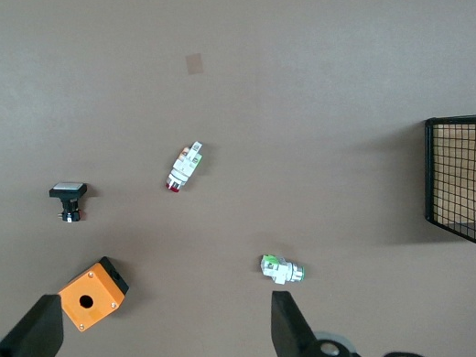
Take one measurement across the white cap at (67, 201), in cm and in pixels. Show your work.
Actual span ≈ 6.5 cm
Edge pixels: (67, 182), (67, 221)
Apparent span = 221 − 182 = 39 px
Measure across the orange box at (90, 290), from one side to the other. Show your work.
Actual span ≈ 7.5 cm
Edge pixels: (79, 275), (107, 315)
Apparent span = √((107 − 79)² + (315 − 275)²) = 49 px
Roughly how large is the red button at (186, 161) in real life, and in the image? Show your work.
Actual span ≈ 8.6 cm
Edge pixels: (169, 190), (199, 142)
Apparent span = √((199 − 169)² + (190 − 142)²) = 57 px
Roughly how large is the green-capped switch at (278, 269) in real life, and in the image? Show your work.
Actual span ≈ 6.9 cm
Edge pixels: (260, 263), (302, 279)
Apparent span = √((302 − 260)² + (279 − 263)²) = 45 px
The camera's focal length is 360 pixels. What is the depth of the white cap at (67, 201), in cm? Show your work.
Depth = focal length × actual span / apparent span = 360 × 6.5 / 39 = 60.0 cm
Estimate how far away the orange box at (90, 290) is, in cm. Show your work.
Depth = focal length × actual span / apparent span = 360 × 7.5 / 49 = 55.1 cm
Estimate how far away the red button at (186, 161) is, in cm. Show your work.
Depth = focal length × actual span / apparent span = 360 × 8.6 / 57 = 54.3 cm
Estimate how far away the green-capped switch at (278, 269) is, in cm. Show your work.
Depth = focal length × actual span / apparent span = 360 × 6.9 / 45 = 55.2 cm
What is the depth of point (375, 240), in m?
0.557
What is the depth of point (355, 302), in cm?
57.3
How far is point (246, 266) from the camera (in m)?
0.580
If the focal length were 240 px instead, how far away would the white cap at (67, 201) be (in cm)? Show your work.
Depth = focal length × actual span / apparent span = 240 × 6.5 / 39 = 40.0 cm
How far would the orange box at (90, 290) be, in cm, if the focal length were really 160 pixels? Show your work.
Depth = focal length × actual span / apparent span = 160 × 7.5 / 49 = 24.5 cm
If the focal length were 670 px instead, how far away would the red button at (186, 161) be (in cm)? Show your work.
Depth = focal length × actual span / apparent span = 670 × 8.6 / 57 = 101.1 cm
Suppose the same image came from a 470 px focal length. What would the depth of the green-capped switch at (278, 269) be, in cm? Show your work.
Depth = focal length × actual span / apparent span = 470 × 6.9 / 45 = 72.1 cm
